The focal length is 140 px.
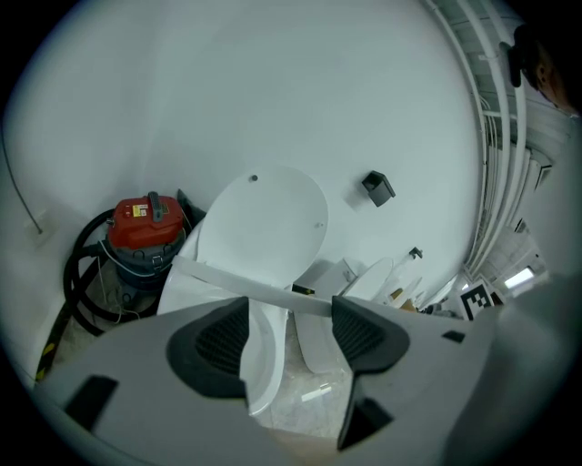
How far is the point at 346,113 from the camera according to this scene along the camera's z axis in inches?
19.85

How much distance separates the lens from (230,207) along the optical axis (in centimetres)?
35.0

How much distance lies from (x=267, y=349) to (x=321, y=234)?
409 mm

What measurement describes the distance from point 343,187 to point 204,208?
0.78m

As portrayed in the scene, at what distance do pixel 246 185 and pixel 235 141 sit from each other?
1.193ft

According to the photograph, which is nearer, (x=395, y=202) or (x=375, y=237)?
(x=395, y=202)

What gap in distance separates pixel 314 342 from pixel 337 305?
3.246 ft

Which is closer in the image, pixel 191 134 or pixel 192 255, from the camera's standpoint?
pixel 192 255

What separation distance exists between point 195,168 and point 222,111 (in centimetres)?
29.3

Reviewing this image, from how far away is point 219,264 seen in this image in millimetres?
406

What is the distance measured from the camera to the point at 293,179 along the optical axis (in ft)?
1.21

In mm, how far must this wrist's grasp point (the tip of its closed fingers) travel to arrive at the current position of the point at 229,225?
327

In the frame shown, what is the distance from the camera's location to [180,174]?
55.4 centimetres

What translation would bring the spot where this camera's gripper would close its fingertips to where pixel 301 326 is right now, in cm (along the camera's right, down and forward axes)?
(7.0, 65.2, 79.7)

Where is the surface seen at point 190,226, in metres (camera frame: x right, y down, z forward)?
(-0.480, -0.027, 0.573)

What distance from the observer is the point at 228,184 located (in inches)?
24.71

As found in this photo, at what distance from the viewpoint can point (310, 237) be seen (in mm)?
455

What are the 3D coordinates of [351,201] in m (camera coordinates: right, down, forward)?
(0.364, -0.182, 0.779)

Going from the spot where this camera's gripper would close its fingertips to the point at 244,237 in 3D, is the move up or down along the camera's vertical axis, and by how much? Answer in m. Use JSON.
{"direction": "up", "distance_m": 0.037}

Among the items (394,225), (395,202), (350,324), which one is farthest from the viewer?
(394,225)

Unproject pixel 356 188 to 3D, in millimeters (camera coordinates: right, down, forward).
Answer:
(377, -249, 735)

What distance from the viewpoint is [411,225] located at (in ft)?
3.22

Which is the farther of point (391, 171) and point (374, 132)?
point (391, 171)

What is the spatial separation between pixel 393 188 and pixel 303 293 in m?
1.11

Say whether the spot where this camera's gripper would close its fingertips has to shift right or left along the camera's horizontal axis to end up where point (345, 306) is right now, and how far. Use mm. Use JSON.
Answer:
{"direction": "right", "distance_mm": 24}

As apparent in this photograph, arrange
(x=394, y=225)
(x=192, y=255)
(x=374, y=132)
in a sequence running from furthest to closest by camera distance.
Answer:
(x=394, y=225) → (x=374, y=132) → (x=192, y=255)

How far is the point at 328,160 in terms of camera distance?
632 mm
